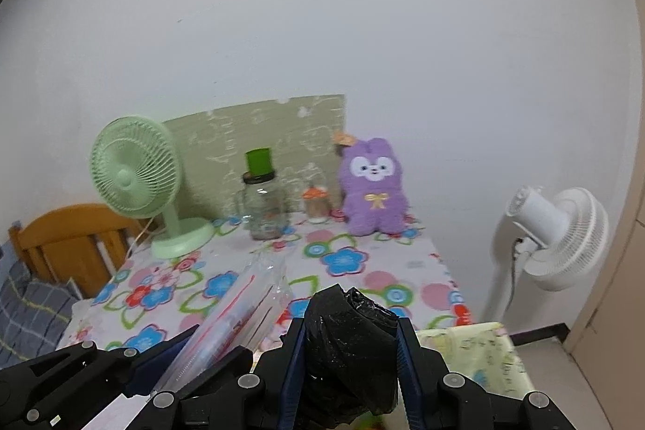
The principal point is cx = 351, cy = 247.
Query: xyz of the small orange-lidded jar relative to the camera, in inches, axes x right, y down, z forward.
Result: -2.8, -4.5, 24.0
Query: What is the camera-relative position of the purple plush toy, in inches, with the axes x right, y down, z forward?
Result: 2.0, -5.2, 22.5
Query: What would the coordinates of the crumpled black plastic bag roll be in the camera's reference frame (x right, y down, z forward), in inches?
Result: 0.0, 1.4, 3.9
